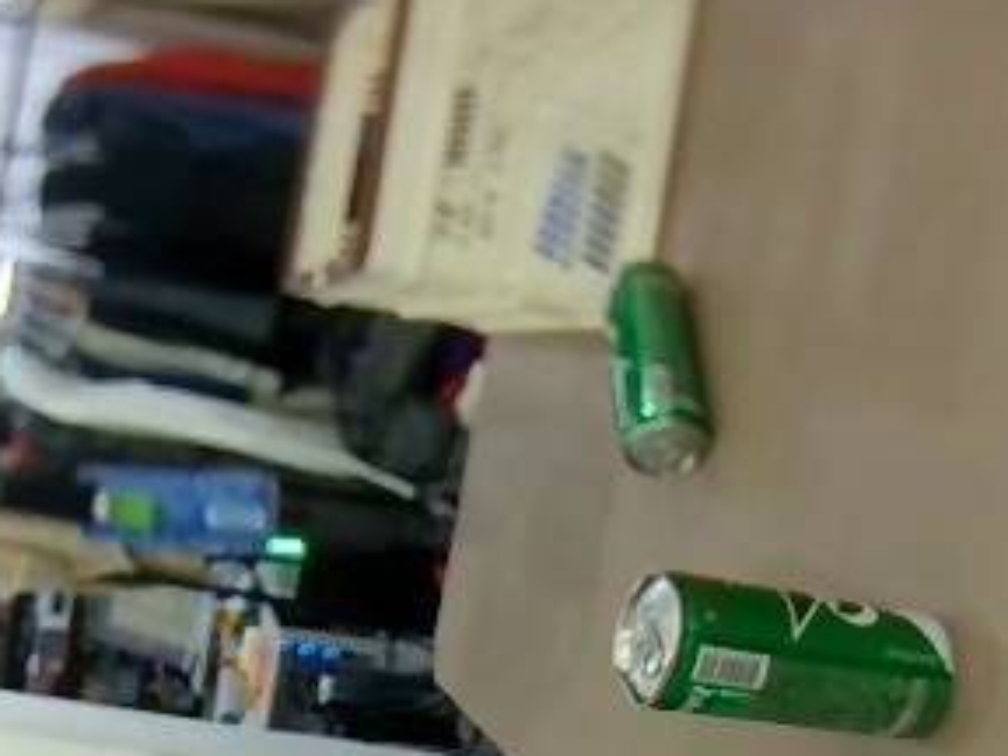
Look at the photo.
need width of the can near (x=701, y=645)
[m] Tell me briefly. -> Width-wise, the can near (x=701, y=645) comes in at 0.048 m.
